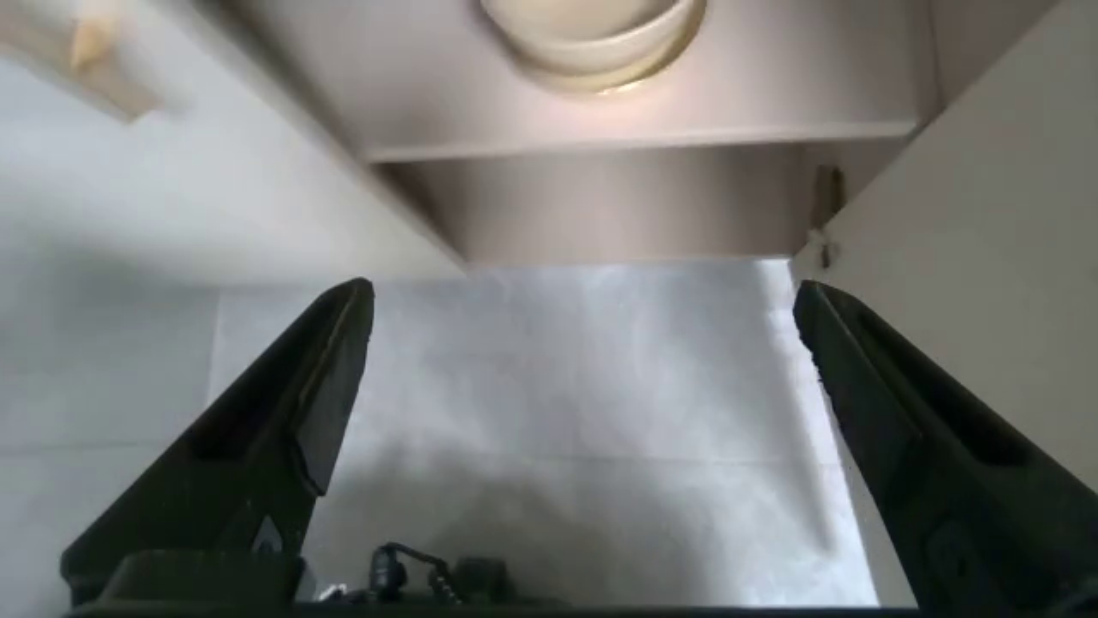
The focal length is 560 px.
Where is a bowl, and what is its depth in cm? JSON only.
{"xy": [577, 36], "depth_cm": 35.4}
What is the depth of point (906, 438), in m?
0.088
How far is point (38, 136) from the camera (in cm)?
33.4
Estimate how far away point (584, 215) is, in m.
0.662
